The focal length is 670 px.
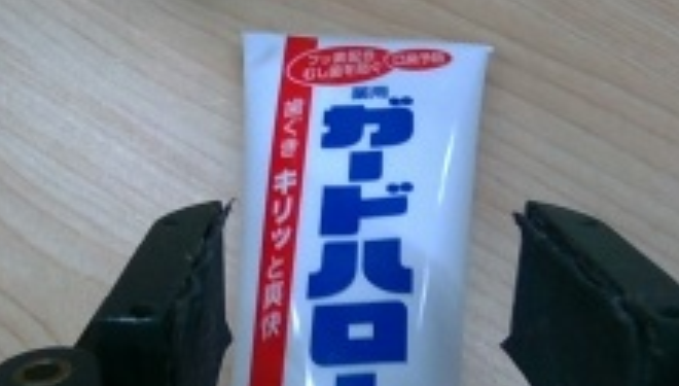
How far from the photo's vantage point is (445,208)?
136mm

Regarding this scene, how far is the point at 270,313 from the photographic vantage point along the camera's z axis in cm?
12.6

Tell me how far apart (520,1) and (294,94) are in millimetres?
74

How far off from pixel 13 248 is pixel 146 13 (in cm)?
7.0

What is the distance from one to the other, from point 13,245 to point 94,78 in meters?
0.05

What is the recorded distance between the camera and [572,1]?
0.604 ft

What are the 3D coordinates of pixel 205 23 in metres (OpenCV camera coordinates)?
(-0.036, -0.045, 0.178)

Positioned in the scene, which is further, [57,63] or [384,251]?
[57,63]

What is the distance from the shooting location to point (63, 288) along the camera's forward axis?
15.1 centimetres

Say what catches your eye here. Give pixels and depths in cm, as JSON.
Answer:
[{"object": "white toothpaste tube", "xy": [359, 288], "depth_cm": 12.6}]

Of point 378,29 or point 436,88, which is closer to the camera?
point 436,88

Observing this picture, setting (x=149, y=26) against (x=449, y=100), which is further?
(x=149, y=26)

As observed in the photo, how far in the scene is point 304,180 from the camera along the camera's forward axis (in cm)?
13.7

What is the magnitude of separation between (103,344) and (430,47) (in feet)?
0.38

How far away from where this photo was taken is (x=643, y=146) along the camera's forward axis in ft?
0.56

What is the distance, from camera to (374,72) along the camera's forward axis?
0.15m

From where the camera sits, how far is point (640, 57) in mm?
179

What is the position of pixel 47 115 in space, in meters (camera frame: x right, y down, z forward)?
(-0.074, -0.019, 0.166)
